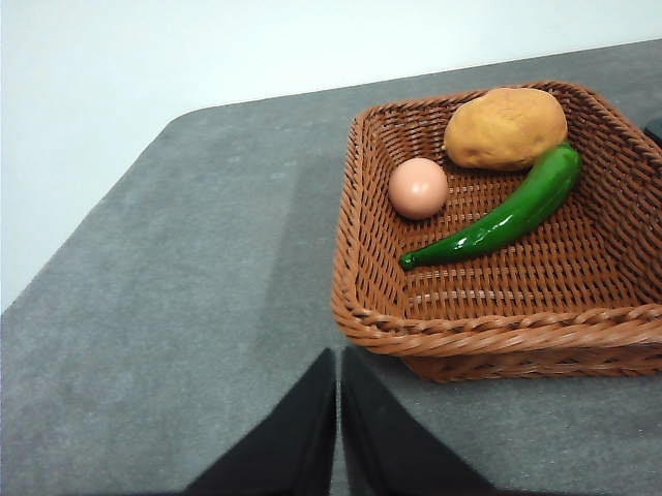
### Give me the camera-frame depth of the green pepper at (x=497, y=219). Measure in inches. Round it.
12 inches

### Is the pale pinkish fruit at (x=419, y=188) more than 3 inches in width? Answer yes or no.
No

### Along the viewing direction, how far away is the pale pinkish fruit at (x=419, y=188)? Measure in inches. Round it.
13 inches

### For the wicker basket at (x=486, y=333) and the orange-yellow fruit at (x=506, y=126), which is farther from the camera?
The orange-yellow fruit

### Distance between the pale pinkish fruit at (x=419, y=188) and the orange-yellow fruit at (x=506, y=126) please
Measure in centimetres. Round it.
9 centimetres

